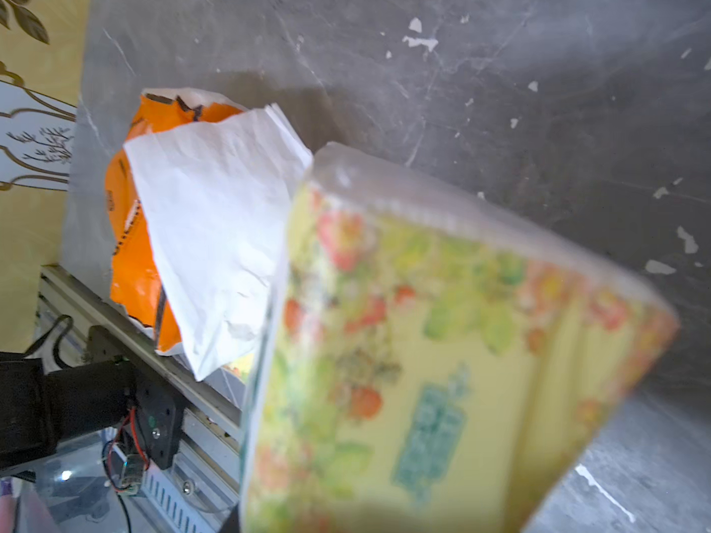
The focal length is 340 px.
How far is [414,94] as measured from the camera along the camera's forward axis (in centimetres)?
20.1

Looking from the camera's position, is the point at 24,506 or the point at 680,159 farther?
the point at 24,506

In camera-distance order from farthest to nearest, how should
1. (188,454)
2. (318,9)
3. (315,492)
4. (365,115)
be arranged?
(188,454) > (318,9) > (365,115) > (315,492)

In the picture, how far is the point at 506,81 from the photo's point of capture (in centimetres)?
17.4

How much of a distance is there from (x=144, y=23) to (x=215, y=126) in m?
0.317

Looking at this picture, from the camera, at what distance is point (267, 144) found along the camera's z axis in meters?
0.176

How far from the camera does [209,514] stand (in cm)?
29.8

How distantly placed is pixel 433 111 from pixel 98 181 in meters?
0.439

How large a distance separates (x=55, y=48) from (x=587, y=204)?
0.664 m

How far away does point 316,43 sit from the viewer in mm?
243

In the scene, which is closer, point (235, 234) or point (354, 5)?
point (235, 234)

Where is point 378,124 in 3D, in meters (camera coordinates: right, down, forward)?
(0.015, -0.084, 0.214)

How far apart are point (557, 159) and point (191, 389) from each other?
0.330 metres

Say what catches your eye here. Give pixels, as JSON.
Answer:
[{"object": "flowery yellow pack", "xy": [417, 352]}]

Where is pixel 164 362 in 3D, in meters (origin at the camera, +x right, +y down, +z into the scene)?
(-0.190, 0.089, 0.344)

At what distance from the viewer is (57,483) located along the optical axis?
47.9 cm

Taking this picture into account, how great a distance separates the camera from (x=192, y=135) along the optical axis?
17.1 centimetres

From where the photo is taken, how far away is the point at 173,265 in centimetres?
17.4
